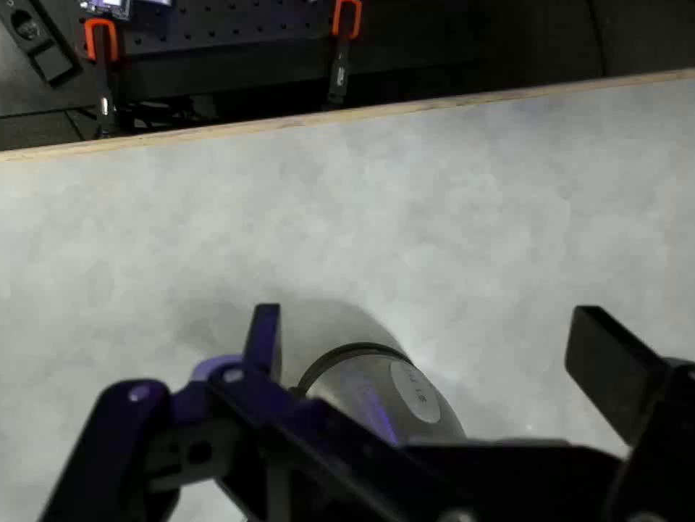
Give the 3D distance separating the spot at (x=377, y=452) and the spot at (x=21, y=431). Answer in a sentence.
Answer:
It comes to 23.9 in.
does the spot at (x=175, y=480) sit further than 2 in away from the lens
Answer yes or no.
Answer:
yes
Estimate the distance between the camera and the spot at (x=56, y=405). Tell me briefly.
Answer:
Close to 22.0 in.
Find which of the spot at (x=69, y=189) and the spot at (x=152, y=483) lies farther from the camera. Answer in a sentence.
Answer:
The more distant is the spot at (x=69, y=189).
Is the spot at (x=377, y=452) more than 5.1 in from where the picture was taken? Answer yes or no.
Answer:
no
